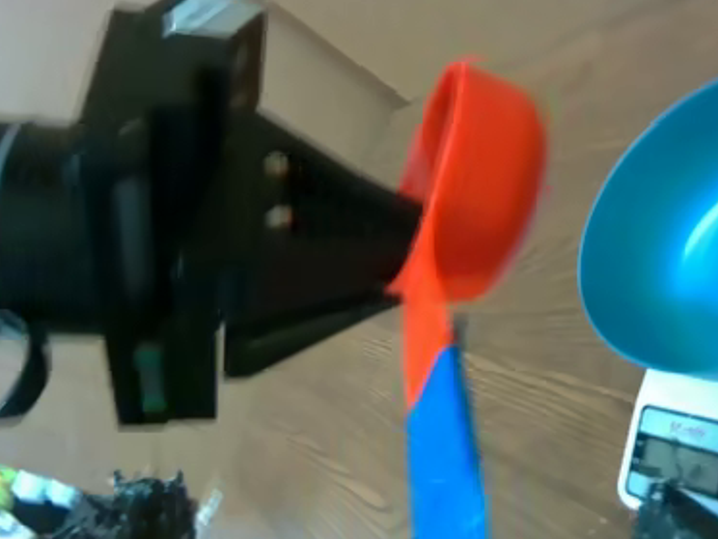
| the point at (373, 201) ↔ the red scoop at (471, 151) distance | 4.9 cm |
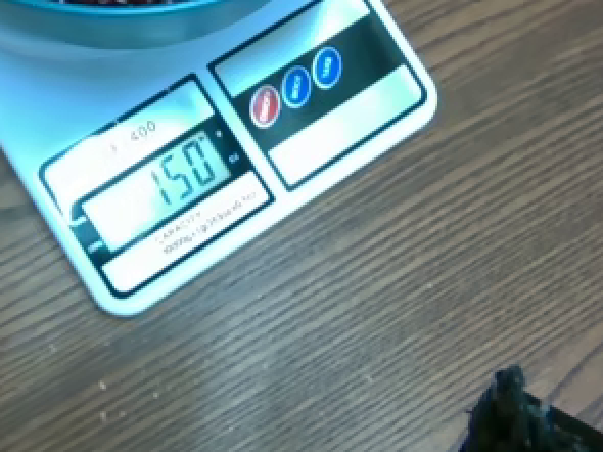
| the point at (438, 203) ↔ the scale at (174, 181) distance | 10.6 cm |
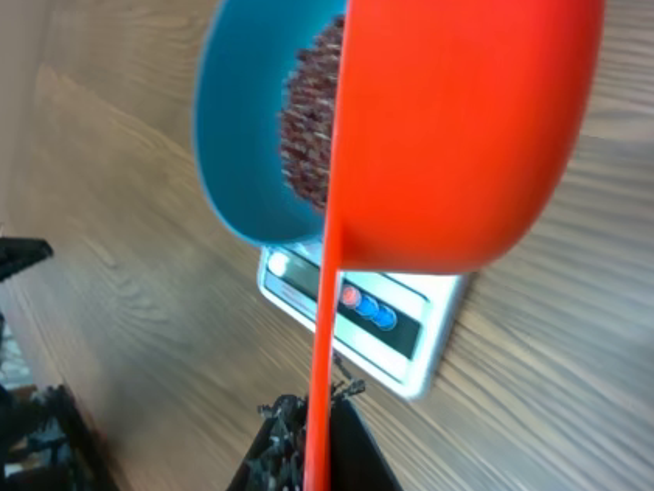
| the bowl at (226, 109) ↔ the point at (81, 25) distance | 55.9 cm |
